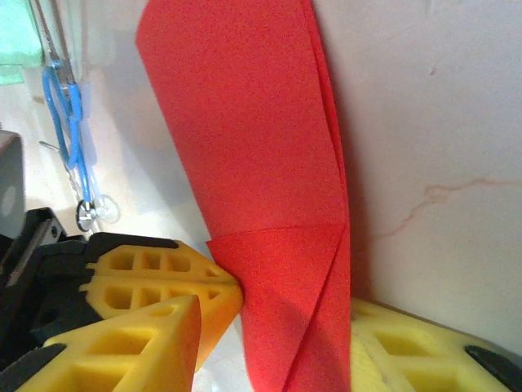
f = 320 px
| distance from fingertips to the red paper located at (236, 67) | 0.077 m |
